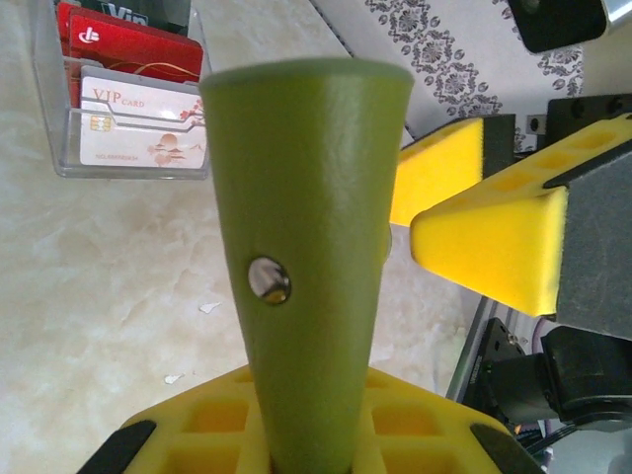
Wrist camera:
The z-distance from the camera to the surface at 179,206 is 28.9 cm.
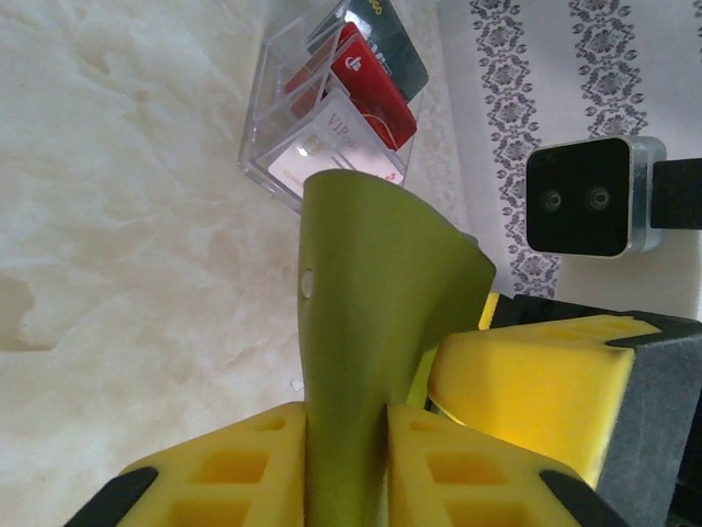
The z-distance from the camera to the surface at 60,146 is 15.4 cm.
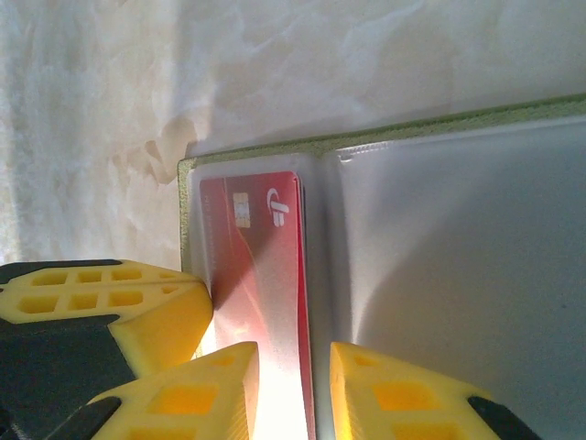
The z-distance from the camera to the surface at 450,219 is 8.4 cm.
